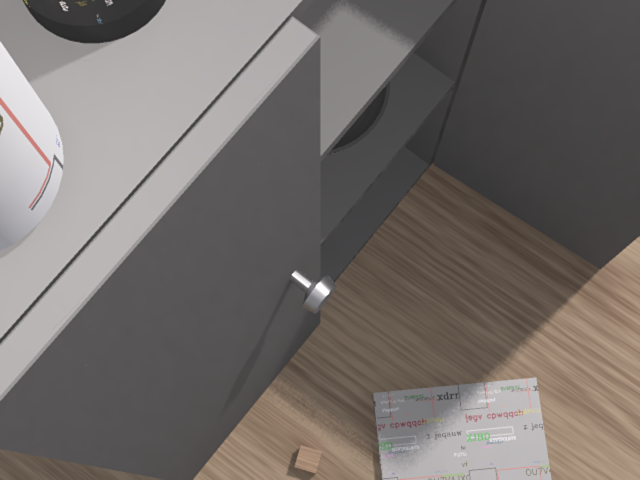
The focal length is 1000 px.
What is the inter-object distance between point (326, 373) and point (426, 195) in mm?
209

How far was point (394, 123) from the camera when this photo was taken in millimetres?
818

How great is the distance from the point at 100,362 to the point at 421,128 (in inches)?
23.09

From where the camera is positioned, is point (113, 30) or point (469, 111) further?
point (469, 111)

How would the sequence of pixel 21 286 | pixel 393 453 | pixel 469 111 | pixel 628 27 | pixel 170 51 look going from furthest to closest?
pixel 393 453
pixel 469 111
pixel 628 27
pixel 170 51
pixel 21 286

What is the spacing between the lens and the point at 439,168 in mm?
1033

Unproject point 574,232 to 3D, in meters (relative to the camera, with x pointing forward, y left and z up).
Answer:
(0.963, -0.244, 0.007)

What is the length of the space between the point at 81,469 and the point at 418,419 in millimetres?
325

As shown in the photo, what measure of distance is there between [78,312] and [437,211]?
2.283 ft

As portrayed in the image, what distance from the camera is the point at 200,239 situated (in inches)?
17.09

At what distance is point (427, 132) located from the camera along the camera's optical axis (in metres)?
0.958

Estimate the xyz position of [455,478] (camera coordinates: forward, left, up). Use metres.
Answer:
(0.939, -0.127, -0.223)

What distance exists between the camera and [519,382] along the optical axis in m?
0.962

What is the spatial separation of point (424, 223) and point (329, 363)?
173mm

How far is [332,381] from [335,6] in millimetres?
458

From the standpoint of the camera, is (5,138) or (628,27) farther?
(628,27)

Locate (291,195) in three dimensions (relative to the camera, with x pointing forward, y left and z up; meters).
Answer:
(0.525, 0.015, 0.023)

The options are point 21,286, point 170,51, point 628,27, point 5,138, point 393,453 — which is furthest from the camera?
point 393,453

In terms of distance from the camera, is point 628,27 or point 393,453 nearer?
point 628,27

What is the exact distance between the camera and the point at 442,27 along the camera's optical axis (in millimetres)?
764

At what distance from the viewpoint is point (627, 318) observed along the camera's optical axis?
99.6 centimetres

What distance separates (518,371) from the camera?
982mm

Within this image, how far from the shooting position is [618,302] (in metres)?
1.000
